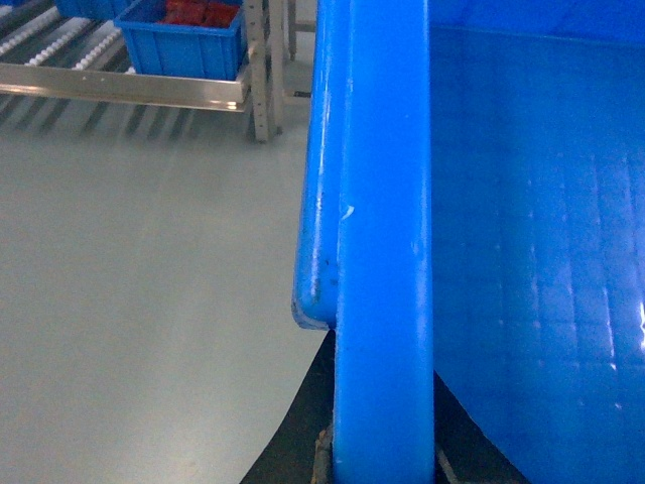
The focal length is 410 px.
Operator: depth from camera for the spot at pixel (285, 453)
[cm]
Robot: Roughly 6.3 centimetres.
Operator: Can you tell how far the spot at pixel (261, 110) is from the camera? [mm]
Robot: Roughly 1405 millimetres from the viewpoint.
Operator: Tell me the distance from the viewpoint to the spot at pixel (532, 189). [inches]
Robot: I'd estimate 9.7 inches.
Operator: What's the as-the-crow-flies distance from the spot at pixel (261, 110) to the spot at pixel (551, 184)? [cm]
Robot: Somewhere around 129.6 centimetres.
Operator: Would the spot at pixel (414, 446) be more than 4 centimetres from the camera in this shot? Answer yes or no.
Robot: Yes.
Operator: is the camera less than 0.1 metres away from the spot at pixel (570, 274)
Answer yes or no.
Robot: No.
